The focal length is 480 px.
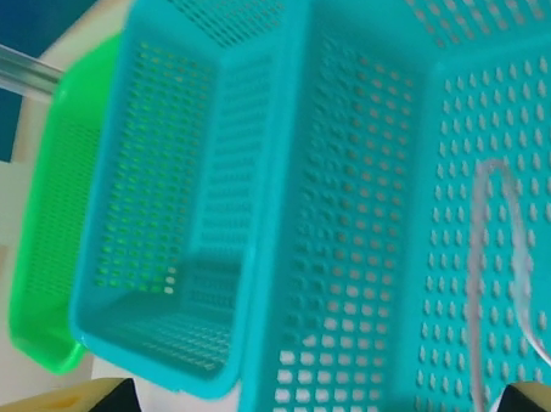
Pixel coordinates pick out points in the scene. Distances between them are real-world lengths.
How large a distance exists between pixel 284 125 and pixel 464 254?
0.438 feet

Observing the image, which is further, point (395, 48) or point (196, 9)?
point (196, 9)

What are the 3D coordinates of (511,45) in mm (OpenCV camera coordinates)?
(147, -100, 291)

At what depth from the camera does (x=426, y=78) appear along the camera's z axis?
32.8 centimetres

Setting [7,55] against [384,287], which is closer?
[384,287]

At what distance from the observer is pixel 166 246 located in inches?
19.70

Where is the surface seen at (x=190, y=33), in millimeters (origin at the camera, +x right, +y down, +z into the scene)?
(-88, -180, 517)

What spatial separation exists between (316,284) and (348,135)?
0.10m

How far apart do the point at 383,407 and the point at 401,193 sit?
0.14 metres

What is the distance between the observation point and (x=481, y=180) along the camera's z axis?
279mm

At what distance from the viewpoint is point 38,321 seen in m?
0.64

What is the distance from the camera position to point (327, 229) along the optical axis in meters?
0.29

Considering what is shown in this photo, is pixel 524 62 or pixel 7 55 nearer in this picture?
pixel 524 62

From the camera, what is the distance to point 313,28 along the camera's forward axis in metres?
0.29

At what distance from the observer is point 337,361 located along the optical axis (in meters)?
0.28

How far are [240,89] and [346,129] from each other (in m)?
0.24

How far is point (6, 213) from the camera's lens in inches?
26.23
